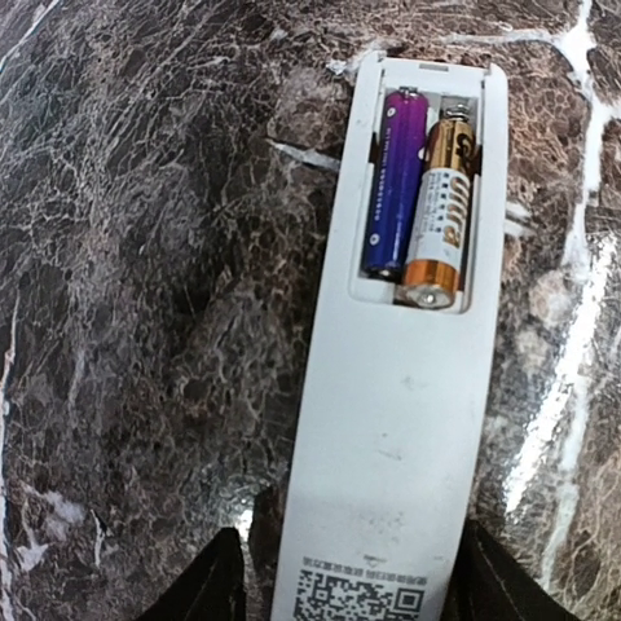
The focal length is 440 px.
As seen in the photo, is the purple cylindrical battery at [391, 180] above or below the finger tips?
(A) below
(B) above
(B)
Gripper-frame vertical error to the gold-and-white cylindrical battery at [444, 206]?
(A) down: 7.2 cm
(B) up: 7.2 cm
(B)
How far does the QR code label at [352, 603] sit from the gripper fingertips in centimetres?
1.7 cm
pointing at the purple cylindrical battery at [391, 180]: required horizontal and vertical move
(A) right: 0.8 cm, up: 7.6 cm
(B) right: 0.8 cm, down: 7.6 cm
(A)
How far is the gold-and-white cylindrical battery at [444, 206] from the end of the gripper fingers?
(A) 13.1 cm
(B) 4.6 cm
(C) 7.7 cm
(C)
